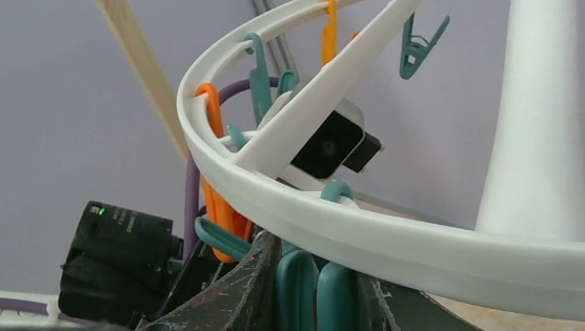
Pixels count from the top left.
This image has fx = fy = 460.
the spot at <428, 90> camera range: 68 cm
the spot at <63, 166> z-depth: 72 cm
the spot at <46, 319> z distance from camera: 30 cm
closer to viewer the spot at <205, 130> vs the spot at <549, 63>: The spot at <549, 63>
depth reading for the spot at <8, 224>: 69 cm
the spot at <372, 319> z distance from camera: 8 cm
